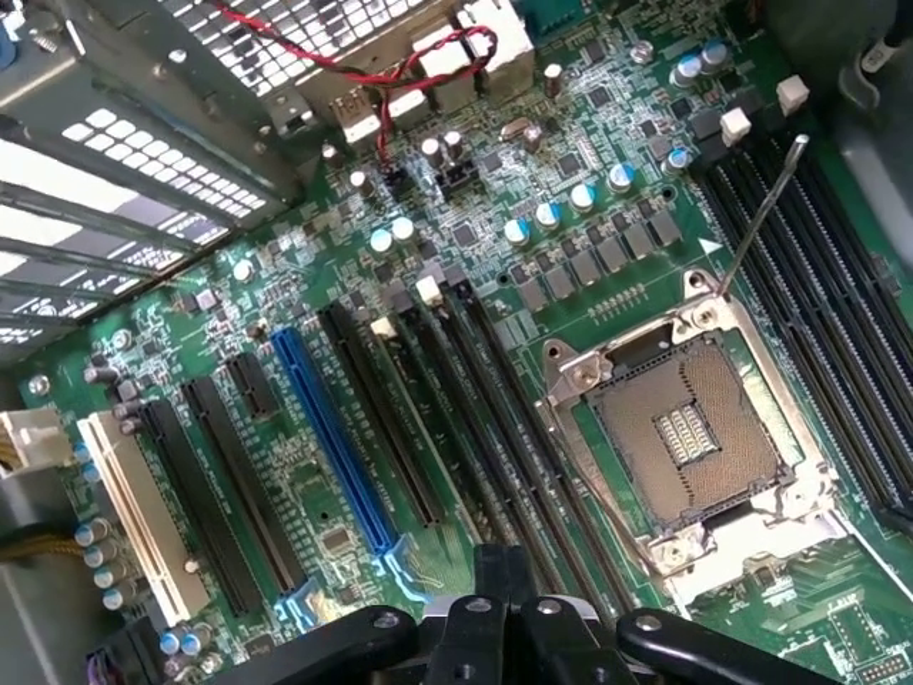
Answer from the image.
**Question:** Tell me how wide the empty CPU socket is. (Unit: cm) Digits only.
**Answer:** 4.9

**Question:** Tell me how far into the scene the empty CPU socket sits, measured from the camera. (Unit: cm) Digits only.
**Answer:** 20.2

